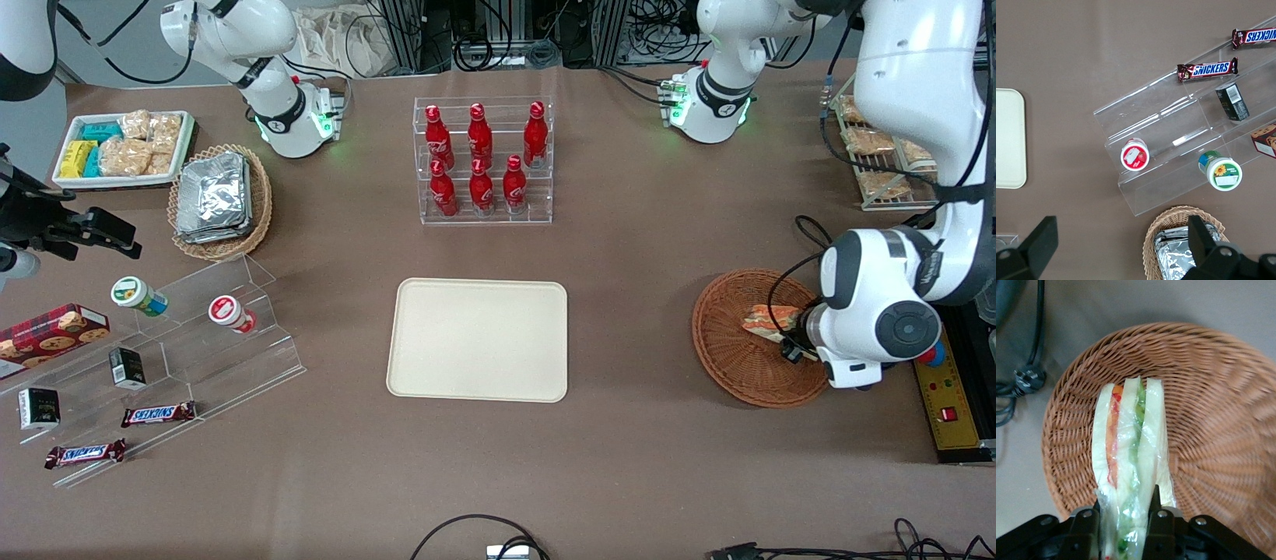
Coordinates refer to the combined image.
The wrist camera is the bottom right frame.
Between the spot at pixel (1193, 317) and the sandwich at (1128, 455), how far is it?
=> 0.181 m
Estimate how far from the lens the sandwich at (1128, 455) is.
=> 0.138 m
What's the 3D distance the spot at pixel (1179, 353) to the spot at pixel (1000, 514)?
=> 0.420 m
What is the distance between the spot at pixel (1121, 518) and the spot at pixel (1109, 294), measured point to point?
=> 0.251 m
